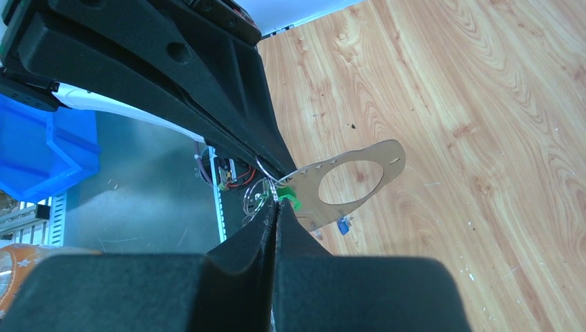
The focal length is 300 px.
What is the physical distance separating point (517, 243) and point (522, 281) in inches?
1.83

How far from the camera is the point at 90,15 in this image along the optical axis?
0.338ft

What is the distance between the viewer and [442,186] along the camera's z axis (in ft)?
1.421

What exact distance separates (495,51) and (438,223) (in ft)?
0.983

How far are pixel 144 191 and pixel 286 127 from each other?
0.983 ft

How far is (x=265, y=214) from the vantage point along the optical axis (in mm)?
115

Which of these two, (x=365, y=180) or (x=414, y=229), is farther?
(x=365, y=180)

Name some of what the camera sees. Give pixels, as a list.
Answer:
- blue key (343,225)
- keyring (384,163)

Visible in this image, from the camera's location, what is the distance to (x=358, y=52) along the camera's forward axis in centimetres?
54.6

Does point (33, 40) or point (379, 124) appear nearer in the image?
point (33, 40)

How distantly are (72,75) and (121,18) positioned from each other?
31mm

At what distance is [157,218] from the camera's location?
543 millimetres

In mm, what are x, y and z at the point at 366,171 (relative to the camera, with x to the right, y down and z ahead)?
(121, 12, 470)

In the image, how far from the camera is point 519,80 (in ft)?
1.485

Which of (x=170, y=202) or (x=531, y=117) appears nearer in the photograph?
(x=531, y=117)

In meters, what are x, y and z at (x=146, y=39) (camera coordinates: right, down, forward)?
(-0.056, -0.048, 0.115)

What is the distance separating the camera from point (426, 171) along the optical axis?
1.465ft

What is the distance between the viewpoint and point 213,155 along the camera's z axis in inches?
21.85
